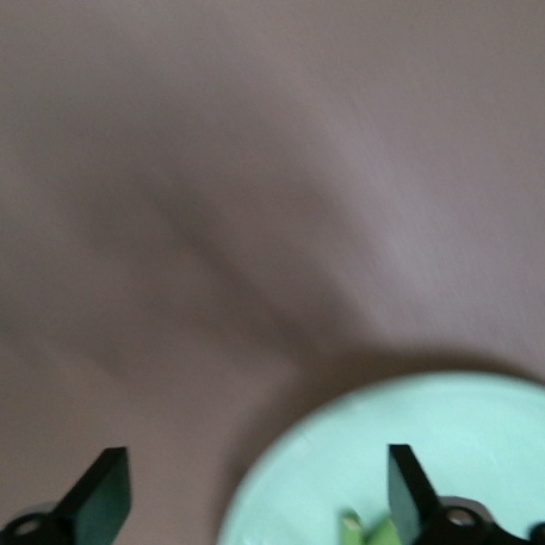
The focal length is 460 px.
Q1. Say whether the pale green plate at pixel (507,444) is less than 7.1 cm from the pincer tips.
A1. No.

